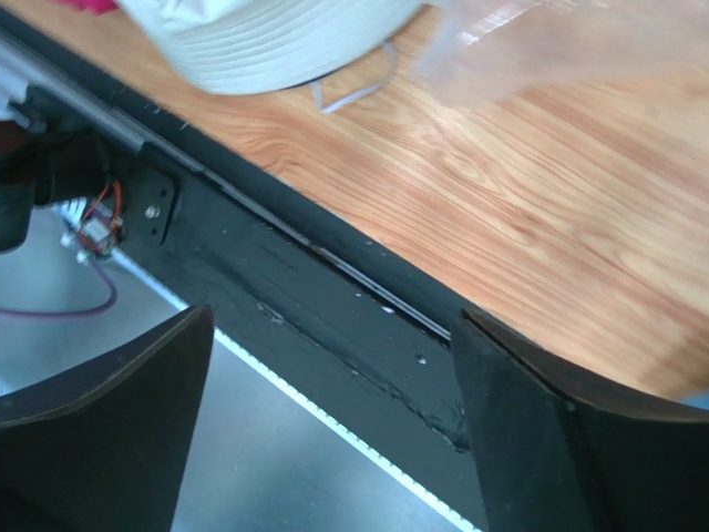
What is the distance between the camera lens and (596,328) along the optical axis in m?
0.291

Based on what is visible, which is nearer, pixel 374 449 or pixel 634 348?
pixel 634 348

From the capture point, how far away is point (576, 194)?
27.4cm

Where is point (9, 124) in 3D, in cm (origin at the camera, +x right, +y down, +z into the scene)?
(-26.2, -10.7, 34.5)

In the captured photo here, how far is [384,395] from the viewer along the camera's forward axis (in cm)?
36.8

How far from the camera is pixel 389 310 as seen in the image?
34.9cm

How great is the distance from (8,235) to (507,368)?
0.368 m

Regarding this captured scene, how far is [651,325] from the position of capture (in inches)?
10.93

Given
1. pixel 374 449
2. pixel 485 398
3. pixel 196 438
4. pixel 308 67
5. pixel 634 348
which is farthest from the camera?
pixel 196 438

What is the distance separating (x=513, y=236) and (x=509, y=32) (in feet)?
0.378

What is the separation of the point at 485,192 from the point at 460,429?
0.561ft

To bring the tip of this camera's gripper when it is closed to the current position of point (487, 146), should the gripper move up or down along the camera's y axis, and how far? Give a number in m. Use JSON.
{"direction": "up", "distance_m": 0.087}

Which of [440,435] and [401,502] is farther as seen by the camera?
[401,502]

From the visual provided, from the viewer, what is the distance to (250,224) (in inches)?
14.92

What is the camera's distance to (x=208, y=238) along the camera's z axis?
0.401 m

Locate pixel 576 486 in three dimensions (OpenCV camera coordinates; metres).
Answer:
(0.037, 0.037, 0.082)

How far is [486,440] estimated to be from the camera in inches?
5.08

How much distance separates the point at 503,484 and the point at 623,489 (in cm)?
5.1

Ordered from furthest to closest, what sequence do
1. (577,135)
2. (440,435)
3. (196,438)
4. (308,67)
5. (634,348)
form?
1. (196,438)
2. (440,435)
3. (308,67)
4. (634,348)
5. (577,135)

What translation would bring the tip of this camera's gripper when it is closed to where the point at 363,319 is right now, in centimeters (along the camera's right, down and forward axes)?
(1.5, 2.4, 20.9)

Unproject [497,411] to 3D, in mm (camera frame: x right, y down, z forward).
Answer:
(35, 36, 119)

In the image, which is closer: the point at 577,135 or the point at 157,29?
the point at 577,135

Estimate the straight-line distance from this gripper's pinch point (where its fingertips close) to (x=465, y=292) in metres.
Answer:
0.189

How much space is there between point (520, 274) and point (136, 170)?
32.4cm

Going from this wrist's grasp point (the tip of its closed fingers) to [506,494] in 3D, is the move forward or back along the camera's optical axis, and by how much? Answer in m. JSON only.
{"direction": "back", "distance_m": 0.037}

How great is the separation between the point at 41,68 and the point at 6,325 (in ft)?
1.170

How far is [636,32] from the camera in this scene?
24.0 cm
